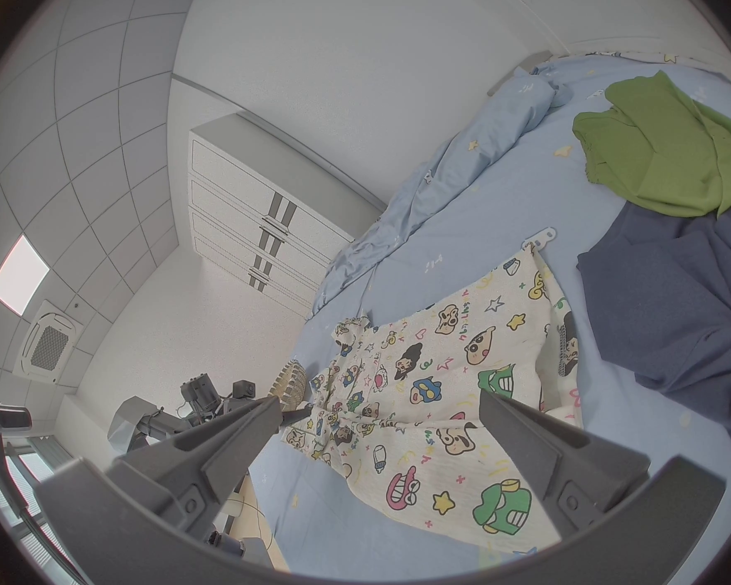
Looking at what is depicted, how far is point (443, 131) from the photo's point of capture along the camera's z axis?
1.182 metres

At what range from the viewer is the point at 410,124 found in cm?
121.9

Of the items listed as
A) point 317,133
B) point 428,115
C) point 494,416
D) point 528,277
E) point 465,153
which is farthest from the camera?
point 317,133

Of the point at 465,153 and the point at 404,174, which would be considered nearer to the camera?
the point at 465,153

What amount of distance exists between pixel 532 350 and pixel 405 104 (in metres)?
1.612

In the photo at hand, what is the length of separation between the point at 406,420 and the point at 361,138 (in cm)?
171.5

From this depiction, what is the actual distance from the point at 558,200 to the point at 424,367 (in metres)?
0.311

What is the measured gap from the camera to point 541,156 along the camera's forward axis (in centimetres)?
28.6

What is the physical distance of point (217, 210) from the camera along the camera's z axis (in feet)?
5.274

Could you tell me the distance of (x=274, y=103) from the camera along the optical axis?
1.254 meters

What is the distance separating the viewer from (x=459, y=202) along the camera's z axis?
19.15 inches

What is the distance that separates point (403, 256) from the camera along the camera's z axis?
614 mm

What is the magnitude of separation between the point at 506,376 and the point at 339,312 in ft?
2.516

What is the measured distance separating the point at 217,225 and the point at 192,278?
1871mm

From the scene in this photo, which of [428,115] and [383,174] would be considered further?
[383,174]

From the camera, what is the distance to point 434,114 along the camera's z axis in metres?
1.119

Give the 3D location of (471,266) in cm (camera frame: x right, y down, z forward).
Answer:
(17.6, -4.4, 33.3)

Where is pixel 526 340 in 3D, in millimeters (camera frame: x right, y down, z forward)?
(154, 46, 173)

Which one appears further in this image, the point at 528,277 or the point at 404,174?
the point at 404,174

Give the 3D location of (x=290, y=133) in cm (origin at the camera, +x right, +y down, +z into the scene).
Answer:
(-60.3, -125.9, 142.8)

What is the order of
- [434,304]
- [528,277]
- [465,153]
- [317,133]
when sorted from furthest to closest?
1. [317,133]
2. [465,153]
3. [434,304]
4. [528,277]

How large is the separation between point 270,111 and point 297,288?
1.637 metres

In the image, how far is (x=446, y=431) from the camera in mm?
185
